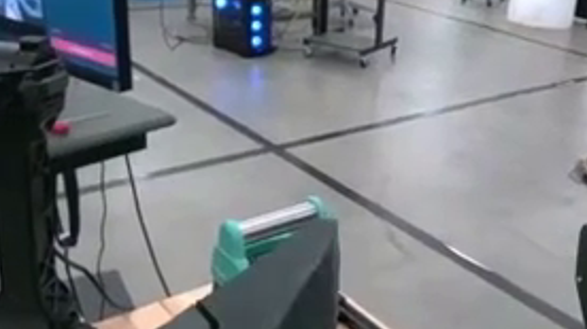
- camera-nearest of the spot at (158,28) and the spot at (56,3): spot at (56,3)
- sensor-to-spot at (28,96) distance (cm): 62
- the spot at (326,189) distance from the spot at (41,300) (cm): 280
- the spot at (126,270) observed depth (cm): 279
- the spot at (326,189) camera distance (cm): 348
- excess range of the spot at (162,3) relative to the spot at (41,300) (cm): 651
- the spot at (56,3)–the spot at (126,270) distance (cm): 185
